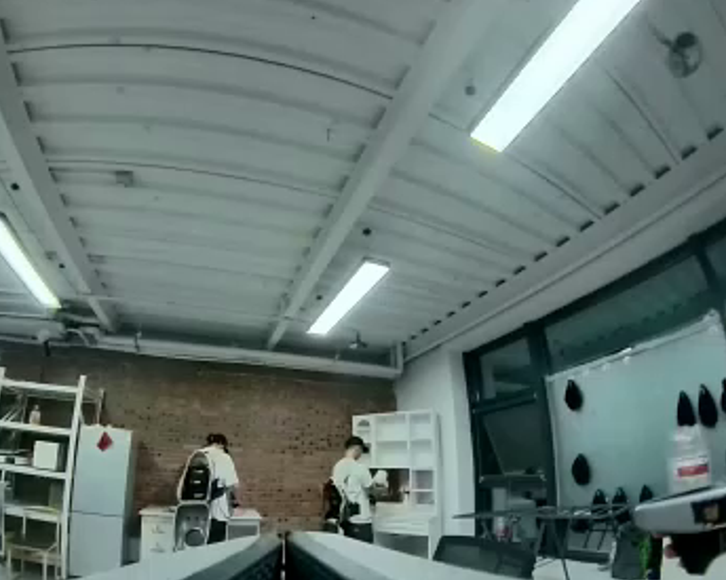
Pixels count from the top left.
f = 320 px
Question: How far is point 361,182 from me, looking through this camera?
A. 1.8 m B. 1.2 m
Answer: A

Question: Would you say point 315,178 sits under 3 m away from the camera?
A. No B. Yes
Answer: B

Question: Estimate the real-world distance between point 361,182 and point 315,178.
A. 1.5 m B. 0.4 m C. 0.2 m D. 0.7 m
Answer: B

Question: What depth does the camera see point 70,465 at?
A. 4.0 m B. 1.8 m C. 0.8 m
Answer: B

